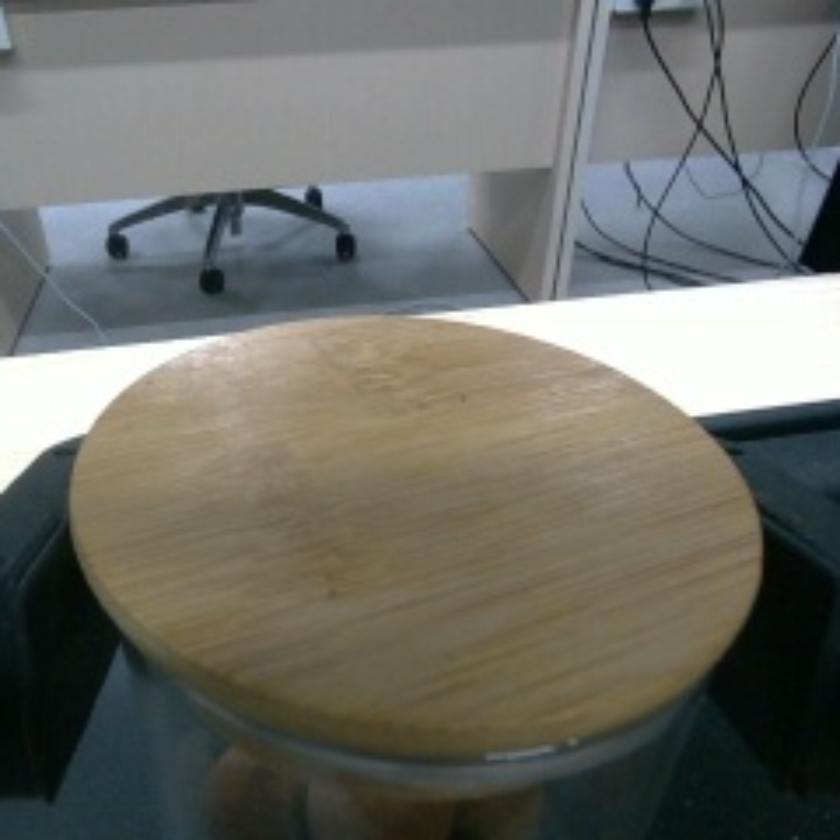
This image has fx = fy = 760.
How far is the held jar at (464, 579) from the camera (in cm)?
5.6
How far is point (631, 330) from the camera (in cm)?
30.6
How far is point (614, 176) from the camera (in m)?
2.016
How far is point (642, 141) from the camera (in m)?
1.461
